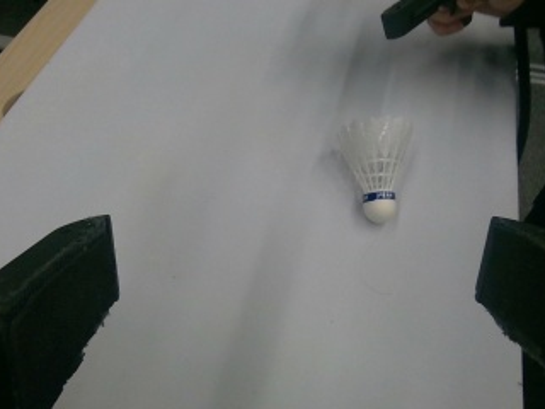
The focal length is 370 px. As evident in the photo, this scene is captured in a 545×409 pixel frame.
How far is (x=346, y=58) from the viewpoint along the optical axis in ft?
1.31

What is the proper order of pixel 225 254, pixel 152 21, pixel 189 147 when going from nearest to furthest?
1. pixel 225 254
2. pixel 189 147
3. pixel 152 21

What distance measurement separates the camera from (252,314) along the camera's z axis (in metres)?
0.28

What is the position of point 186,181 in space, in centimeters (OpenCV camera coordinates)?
(-8.0, -2.1, 34.1)

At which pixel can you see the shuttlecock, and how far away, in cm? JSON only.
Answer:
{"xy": [375, 167], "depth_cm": 29.3}

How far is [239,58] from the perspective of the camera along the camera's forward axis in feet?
1.35

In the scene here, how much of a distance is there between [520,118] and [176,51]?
1.301 feet

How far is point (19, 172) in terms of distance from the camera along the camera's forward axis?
0.36 m

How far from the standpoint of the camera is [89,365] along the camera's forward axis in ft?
0.88

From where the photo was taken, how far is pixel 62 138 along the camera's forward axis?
0.38m

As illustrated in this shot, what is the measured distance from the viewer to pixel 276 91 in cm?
38.5

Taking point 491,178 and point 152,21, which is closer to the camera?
point 491,178

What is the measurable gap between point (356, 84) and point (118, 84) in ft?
0.86

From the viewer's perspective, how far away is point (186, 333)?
0.907ft

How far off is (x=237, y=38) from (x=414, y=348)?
1.195 ft

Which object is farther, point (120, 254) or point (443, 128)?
point (443, 128)

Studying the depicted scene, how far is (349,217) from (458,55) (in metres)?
0.23

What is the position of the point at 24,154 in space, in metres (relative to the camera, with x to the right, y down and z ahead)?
(-0.254, -0.051, 0.370)
